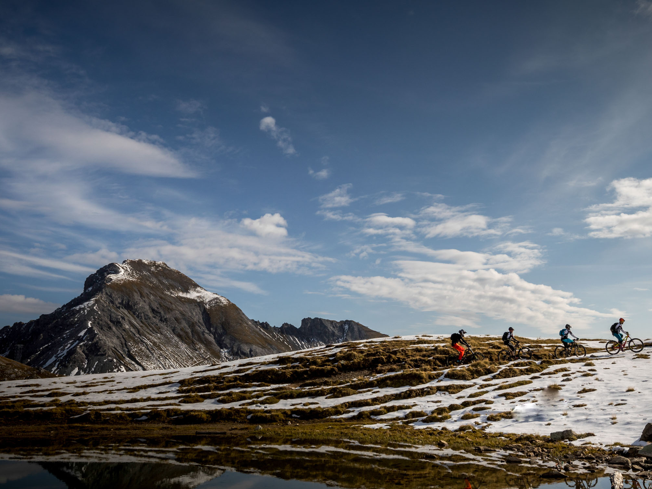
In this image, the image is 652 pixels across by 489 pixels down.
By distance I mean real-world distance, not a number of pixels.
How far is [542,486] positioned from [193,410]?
33672mm

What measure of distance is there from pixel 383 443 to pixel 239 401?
23489 mm

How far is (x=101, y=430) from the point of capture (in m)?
33.1

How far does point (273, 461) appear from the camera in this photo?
2176 centimetres

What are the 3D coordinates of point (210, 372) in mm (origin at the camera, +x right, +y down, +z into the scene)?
(-17247, 19682, 64645)

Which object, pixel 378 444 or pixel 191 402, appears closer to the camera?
pixel 378 444

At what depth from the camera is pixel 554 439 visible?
24490 millimetres

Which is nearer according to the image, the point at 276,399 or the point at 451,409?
the point at 451,409

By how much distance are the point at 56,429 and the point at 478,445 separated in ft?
103

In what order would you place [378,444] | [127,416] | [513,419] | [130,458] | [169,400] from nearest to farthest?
[130,458] < [378,444] < [513,419] < [127,416] < [169,400]

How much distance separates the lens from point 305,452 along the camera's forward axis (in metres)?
24.0

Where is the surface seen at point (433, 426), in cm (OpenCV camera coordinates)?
(844, 1421, 3185)

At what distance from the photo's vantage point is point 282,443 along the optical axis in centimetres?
2699

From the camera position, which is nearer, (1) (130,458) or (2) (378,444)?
(1) (130,458)

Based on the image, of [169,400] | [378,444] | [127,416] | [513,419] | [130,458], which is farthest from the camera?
[169,400]

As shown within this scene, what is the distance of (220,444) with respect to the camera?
87.4ft

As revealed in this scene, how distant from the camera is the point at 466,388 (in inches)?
1664

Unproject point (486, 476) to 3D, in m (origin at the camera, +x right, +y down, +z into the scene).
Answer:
(7.11, 10.22, 17.87)

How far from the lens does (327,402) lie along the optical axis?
137ft

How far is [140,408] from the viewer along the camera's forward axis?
1737 inches

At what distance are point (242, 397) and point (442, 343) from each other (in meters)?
34.6

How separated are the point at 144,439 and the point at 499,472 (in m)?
22.2

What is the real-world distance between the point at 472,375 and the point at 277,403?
22.1 m
